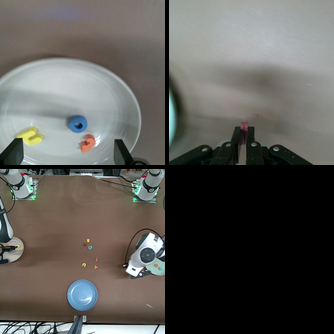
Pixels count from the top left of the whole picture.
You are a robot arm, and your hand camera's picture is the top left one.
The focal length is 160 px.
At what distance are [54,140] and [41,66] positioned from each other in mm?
117

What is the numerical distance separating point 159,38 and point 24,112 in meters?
0.188

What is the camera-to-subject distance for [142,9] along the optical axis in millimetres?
167

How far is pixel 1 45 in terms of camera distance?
170 millimetres

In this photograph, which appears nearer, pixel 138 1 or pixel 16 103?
pixel 138 1

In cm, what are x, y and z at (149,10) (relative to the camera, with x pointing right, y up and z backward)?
(7.2, 7.7, -16.8)

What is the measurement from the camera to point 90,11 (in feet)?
0.537

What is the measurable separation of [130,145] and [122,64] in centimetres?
11.4

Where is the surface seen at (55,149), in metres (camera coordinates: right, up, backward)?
(-0.042, -0.101, -0.232)

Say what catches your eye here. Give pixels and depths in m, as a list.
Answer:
- beige plate [59, 81]: 0.188 m

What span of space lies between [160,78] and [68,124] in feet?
0.446

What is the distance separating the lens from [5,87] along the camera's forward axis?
0.173 m

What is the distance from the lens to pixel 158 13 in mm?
170

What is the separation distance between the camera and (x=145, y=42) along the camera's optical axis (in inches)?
7.14

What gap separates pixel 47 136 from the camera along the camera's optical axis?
222 mm

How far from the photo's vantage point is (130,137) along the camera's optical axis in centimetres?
21.4

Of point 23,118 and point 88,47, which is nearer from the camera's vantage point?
point 88,47

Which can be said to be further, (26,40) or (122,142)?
(26,40)
